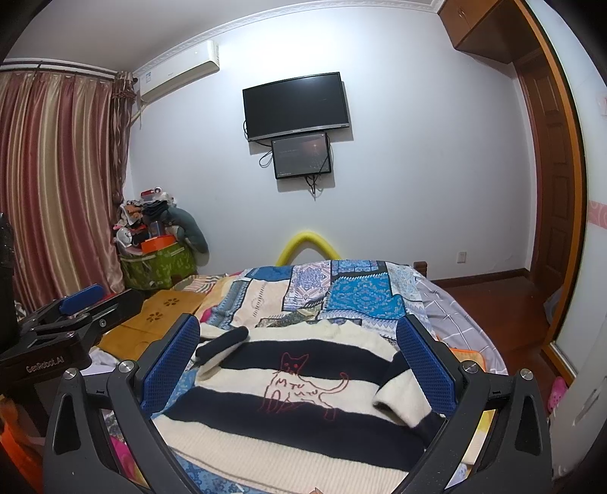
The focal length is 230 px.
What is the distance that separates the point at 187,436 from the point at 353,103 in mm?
1819

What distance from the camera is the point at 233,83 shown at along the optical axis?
144.4 cm

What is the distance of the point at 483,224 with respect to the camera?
1436mm

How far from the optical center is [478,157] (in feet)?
4.236

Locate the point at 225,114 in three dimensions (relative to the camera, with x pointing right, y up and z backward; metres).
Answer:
(-0.558, 1.085, -1.538)

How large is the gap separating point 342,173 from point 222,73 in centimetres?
131.2

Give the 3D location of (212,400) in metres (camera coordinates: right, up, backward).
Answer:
(-0.134, -0.235, -0.300)

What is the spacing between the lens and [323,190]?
1601 millimetres

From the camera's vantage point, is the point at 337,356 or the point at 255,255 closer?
the point at 337,356

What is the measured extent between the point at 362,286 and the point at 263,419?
0.612 m

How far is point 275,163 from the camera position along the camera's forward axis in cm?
152.3

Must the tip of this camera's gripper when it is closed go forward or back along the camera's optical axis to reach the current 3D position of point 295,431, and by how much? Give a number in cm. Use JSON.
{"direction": "forward", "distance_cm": 9.8}

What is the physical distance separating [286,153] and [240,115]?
0.519m

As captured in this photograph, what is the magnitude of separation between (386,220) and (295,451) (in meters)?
1.599

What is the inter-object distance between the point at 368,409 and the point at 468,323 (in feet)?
1.505

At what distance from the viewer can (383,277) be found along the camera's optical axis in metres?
0.793

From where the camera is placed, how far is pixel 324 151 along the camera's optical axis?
4.735 ft

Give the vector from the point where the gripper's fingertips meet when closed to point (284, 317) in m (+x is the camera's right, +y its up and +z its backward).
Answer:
(-0.040, -0.167, -0.591)

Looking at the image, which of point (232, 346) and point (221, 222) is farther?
point (221, 222)

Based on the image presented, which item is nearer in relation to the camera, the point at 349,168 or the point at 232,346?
the point at 232,346

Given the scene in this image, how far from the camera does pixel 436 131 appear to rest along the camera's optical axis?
51.69 inches

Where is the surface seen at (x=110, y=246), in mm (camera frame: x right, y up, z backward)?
(-1561, 57, -1496)

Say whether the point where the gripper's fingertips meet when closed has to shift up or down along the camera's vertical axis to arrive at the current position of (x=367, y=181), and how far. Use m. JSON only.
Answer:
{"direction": "up", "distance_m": 0.533}

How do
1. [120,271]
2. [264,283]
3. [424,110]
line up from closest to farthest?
[264,283] → [424,110] → [120,271]

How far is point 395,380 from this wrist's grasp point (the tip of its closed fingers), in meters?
0.274

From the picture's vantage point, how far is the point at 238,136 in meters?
1.578

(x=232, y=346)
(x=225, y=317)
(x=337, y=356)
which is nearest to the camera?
(x=337, y=356)
